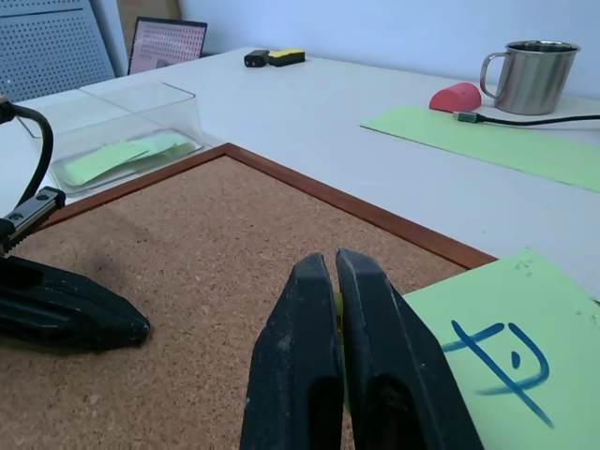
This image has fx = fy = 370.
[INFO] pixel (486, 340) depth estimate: 0.15 meters
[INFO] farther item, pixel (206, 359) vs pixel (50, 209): pixel (50, 209)
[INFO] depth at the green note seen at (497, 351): 0.15 meters
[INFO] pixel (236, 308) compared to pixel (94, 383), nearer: pixel (94, 383)
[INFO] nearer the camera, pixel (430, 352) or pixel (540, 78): pixel (430, 352)
